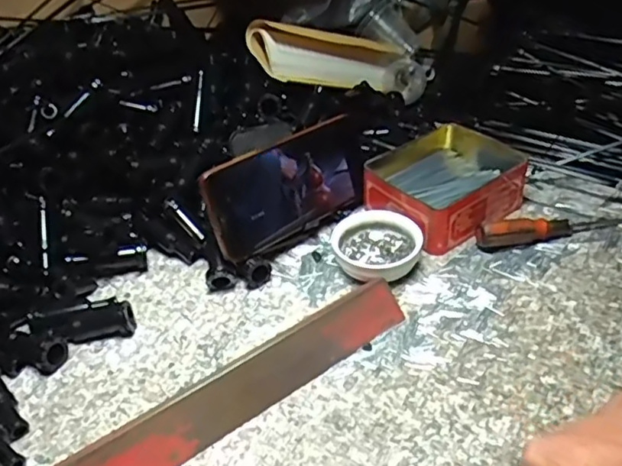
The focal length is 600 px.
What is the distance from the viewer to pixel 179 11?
0.717 metres

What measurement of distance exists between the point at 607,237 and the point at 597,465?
352mm

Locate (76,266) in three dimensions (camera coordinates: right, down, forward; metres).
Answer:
(-0.199, 0.028, 0.504)

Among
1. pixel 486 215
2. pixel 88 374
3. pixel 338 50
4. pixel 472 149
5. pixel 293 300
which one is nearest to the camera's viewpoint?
pixel 88 374

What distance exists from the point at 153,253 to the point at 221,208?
106 mm

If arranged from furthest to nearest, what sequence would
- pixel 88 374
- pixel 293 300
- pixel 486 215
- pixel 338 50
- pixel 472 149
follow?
pixel 338 50 → pixel 472 149 → pixel 486 215 → pixel 293 300 → pixel 88 374

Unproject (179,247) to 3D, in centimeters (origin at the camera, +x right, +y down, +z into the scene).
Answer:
(-11.6, 1.3, 52.8)

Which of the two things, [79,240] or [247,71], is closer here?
[79,240]

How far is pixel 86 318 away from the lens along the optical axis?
460 millimetres

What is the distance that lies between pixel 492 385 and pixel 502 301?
0.274ft

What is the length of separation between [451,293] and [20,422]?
32.2 cm

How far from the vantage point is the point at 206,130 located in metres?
0.567

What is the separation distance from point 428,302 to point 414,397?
0.090 metres

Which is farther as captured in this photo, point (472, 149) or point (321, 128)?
point (472, 149)

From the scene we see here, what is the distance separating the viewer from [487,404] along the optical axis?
1.274 feet

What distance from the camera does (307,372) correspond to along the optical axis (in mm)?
413

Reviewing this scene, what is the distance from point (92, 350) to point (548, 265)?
0.368 metres

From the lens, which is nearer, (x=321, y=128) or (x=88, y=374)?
(x=88, y=374)

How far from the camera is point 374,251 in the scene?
50.5 centimetres

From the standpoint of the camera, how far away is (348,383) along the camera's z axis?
0.409m

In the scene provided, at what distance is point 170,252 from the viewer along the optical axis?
0.533m

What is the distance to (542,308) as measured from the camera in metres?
0.451

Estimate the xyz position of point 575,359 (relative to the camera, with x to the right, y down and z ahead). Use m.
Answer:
(0.182, 0.087, 0.410)
